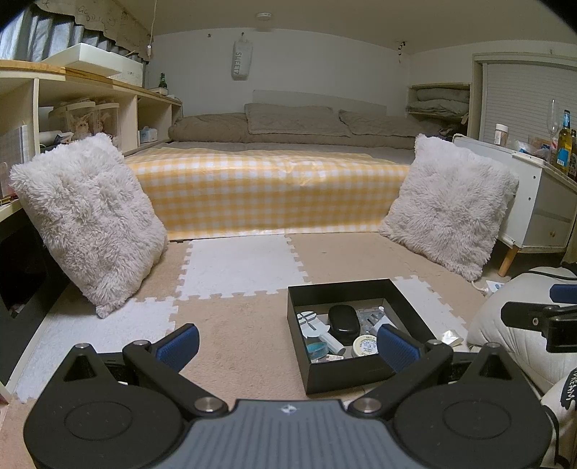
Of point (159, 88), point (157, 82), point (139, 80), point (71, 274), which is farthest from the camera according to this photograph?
point (157, 82)

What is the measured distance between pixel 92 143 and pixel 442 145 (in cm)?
97.1

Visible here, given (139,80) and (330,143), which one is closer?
(139,80)

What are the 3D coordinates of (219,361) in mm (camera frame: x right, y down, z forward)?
(-106, 154, 392)

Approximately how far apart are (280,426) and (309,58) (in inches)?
93.52

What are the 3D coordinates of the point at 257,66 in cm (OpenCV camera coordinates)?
(-23.5, -154.0, 169.3)

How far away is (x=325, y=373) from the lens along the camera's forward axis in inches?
12.74

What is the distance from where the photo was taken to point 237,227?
0.80 m

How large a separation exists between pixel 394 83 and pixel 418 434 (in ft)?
8.69

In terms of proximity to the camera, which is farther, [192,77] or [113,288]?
[192,77]

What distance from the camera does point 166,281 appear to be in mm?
578

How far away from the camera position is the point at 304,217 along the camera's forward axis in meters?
0.81

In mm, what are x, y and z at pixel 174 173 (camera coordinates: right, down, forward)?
(-307, -242, 656)

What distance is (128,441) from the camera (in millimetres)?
41

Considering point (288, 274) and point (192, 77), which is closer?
point (288, 274)

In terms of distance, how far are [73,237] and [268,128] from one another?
1552 millimetres

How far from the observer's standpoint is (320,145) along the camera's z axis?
1.73m

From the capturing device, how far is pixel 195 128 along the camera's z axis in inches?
61.42

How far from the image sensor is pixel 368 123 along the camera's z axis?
1.86 metres

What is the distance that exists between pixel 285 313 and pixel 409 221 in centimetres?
49.0

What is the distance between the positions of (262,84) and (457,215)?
1850 millimetres

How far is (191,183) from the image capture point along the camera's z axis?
67.4 cm

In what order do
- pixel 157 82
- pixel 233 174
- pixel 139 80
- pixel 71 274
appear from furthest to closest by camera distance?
pixel 157 82 → pixel 139 80 → pixel 233 174 → pixel 71 274
